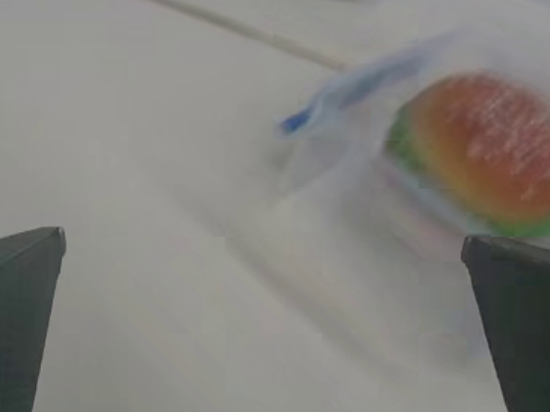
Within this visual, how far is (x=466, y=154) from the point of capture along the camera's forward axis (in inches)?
10.78

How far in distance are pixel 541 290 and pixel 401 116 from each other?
0.727ft

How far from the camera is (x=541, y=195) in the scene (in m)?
0.27

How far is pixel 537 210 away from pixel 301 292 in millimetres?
107

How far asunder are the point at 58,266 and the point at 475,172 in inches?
8.43

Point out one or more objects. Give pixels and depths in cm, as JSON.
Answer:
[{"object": "food container", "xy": [469, 153], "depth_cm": 27.4}]

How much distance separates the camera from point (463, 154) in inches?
10.80

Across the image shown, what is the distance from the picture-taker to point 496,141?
27.6cm

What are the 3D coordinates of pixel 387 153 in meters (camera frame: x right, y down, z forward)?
(0.054, -0.025, 0.293)

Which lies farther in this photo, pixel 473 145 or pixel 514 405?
pixel 473 145

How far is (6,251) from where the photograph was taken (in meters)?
0.08

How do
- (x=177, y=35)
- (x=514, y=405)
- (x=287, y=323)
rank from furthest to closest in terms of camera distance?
(x=177, y=35) > (x=287, y=323) > (x=514, y=405)

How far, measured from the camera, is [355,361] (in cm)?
23.7

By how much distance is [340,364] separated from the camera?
0.23m

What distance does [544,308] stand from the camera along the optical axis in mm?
81

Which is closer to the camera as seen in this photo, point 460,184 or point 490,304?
point 490,304

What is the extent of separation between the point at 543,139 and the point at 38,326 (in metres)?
0.25

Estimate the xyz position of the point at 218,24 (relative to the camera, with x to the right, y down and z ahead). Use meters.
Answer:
(-0.039, -0.123, 0.405)
